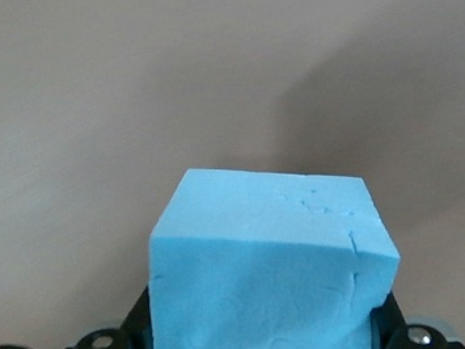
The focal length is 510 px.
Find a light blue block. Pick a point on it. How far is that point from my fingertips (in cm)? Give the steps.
Where the fingertips would meet: at (269, 287), depth ≈ 16.4 cm
Light blue block: at (271, 265), depth ≈ 11.9 cm
Forward = object depth - fingertip depth = 11.9 - 16.4 = -4.5 cm
Right of the fingertips ≈ 0.3 cm
Down from the fingertips ≈ -2.2 cm
Total distance = √(forward² + right² + down²) = √((-4.5)² + 0.3² + (-2.2)²) = 5.0 cm
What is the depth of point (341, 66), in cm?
21.8
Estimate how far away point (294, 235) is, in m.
0.124
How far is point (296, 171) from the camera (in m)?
0.229
